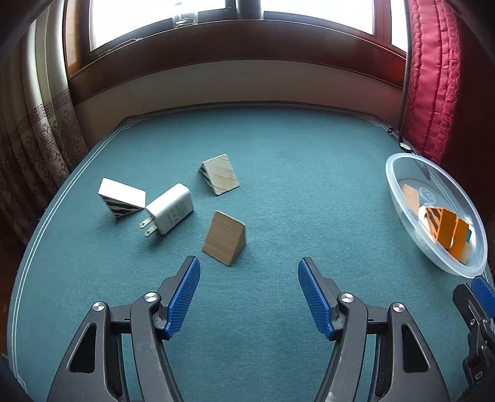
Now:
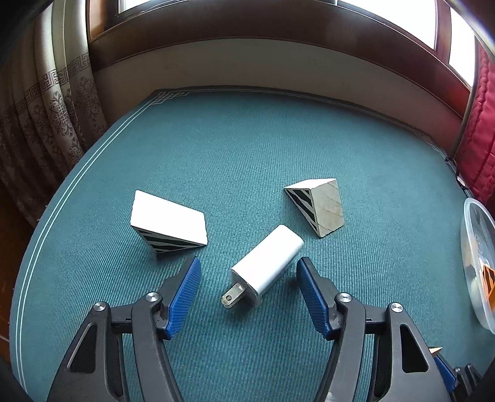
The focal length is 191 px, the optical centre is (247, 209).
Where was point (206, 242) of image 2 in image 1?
[144, 206]
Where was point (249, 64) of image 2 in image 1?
[194, 85]
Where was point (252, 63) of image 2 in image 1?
[196, 84]
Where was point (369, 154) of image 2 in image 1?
[284, 137]
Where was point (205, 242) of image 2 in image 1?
[143, 206]
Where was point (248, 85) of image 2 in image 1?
[195, 103]
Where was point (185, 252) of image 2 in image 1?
[132, 214]
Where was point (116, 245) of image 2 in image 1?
[93, 219]
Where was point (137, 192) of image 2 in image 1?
[104, 179]
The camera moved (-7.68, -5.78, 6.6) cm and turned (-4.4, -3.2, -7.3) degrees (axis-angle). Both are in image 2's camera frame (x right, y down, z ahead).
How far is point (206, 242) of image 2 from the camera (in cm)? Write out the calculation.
Match in image 1: (144, 206)
Lens distortion: too large to triangulate
Depth by eye ~ 13.8 cm
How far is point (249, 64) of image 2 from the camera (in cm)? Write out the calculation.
Match in image 1: (194, 85)
Lens distortion: too large to triangulate
Depth by eye ~ 31.7 cm
